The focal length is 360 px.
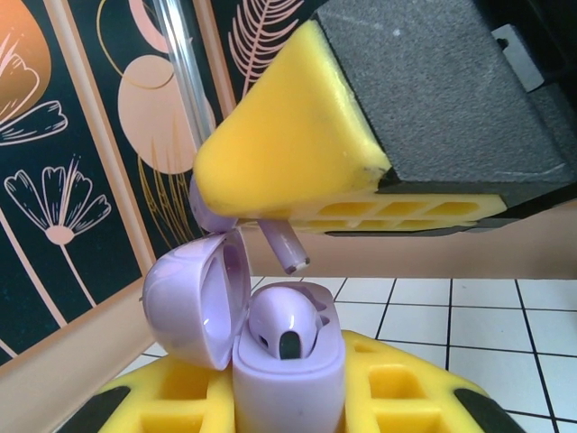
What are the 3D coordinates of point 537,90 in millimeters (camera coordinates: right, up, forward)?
(50, 26, 71)

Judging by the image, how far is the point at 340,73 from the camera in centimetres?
6.2

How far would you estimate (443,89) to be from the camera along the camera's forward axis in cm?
6.3

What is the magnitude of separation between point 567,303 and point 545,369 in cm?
15.3

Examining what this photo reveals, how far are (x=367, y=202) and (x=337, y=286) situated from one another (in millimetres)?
668

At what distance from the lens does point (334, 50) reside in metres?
0.063

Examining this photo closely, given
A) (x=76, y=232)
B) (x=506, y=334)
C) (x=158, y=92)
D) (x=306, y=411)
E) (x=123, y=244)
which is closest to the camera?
(x=306, y=411)

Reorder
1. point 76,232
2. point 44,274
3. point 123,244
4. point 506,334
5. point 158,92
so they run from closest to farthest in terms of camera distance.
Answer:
point 506,334 < point 44,274 < point 76,232 < point 123,244 < point 158,92

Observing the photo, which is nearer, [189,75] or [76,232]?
[76,232]

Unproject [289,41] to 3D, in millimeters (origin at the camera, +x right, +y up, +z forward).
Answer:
(1, 33, 66)

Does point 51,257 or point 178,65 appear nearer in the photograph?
point 51,257

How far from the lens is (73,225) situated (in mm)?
578

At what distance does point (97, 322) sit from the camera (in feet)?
1.974

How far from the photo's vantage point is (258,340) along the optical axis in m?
0.065

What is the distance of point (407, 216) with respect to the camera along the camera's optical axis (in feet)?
0.263

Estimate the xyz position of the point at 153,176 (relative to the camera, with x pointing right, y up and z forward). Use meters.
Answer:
(-0.274, 0.087, 0.733)

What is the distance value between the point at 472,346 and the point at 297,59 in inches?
20.50

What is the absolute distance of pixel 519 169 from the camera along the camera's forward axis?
0.199 feet

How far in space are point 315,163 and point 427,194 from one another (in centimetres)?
2.1

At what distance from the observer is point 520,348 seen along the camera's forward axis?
0.454 metres

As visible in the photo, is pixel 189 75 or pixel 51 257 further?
pixel 189 75

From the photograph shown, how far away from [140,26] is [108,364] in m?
0.658

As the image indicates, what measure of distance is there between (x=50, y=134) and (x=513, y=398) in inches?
28.48
